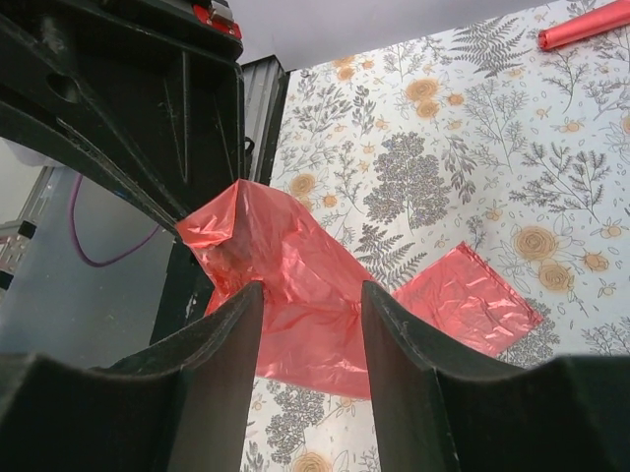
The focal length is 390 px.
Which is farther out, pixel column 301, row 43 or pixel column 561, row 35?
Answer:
pixel column 301, row 43
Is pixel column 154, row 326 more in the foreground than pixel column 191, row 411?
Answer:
nope
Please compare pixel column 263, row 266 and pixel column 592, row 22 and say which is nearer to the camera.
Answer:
pixel column 263, row 266
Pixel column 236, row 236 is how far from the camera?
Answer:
0.135 meters
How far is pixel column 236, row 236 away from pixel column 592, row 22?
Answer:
0.570 meters
